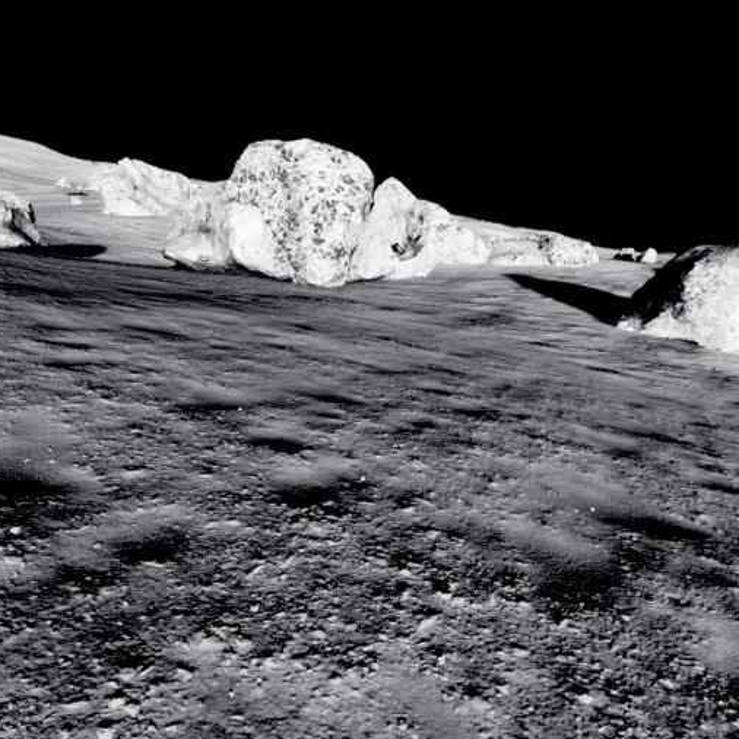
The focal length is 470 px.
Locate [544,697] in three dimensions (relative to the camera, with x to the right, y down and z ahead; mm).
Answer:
(906, 1716, 2440)

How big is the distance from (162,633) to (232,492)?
1475 millimetres

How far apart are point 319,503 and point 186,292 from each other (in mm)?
12872

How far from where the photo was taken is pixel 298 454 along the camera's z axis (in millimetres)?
4669

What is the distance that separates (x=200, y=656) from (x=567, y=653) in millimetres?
2103

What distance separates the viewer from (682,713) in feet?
8.36

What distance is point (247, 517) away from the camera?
11.2 feet

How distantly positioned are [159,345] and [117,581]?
5.80m

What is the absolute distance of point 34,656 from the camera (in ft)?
6.60

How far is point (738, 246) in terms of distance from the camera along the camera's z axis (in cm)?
2144

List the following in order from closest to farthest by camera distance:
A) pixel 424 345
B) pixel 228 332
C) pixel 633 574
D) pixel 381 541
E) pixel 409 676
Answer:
pixel 409 676, pixel 381 541, pixel 633 574, pixel 228 332, pixel 424 345

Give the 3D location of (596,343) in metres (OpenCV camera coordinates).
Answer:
(8.89, -0.98, 19.07)

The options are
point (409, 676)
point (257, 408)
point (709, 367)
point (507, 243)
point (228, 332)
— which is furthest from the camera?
point (507, 243)

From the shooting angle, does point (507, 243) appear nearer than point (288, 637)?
No

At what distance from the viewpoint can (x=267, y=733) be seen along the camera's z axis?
192cm

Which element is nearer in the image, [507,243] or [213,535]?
[213,535]

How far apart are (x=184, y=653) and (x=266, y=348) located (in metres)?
7.12

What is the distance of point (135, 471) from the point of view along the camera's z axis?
3.72m

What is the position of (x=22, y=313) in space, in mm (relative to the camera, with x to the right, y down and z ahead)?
(-6232, -1009, 8058)

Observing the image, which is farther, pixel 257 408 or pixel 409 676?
pixel 257 408

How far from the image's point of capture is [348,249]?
84.4 feet

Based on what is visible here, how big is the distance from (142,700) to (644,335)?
2461 centimetres

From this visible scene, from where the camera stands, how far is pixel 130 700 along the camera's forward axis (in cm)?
192
